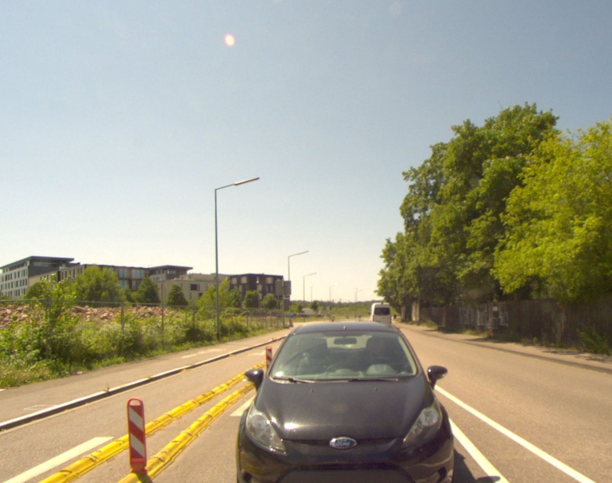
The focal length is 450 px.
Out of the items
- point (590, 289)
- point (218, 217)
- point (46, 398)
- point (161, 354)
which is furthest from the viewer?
point (218, 217)

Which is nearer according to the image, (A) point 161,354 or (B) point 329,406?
(B) point 329,406

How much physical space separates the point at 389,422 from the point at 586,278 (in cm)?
1354

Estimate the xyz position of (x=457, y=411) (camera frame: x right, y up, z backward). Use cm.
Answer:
(256, -281, -699)

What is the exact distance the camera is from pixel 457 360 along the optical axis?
14906mm

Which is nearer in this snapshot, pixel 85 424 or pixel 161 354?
pixel 85 424

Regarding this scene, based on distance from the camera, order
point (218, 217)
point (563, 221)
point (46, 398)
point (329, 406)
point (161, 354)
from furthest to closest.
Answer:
1. point (218, 217)
2. point (161, 354)
3. point (563, 221)
4. point (46, 398)
5. point (329, 406)

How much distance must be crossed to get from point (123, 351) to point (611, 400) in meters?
14.1

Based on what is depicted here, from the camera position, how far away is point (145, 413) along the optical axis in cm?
798

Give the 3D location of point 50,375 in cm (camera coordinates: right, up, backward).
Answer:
(-621, -335, -1156)

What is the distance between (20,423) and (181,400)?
267 cm

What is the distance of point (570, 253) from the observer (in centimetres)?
1260

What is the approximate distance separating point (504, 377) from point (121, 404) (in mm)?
8946

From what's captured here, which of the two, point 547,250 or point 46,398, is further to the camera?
point 547,250

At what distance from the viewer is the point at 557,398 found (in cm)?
812

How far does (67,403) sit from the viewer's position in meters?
8.83

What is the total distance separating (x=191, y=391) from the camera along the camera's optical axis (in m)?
10.2

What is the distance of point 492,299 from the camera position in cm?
2894

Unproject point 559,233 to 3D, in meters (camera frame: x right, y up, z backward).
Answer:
(8.59, 0.28, -14.61)

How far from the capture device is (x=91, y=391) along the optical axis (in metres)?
10.1

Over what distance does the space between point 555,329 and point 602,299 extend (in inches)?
147

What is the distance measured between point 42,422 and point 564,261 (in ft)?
43.1

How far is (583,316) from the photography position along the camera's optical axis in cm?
1608
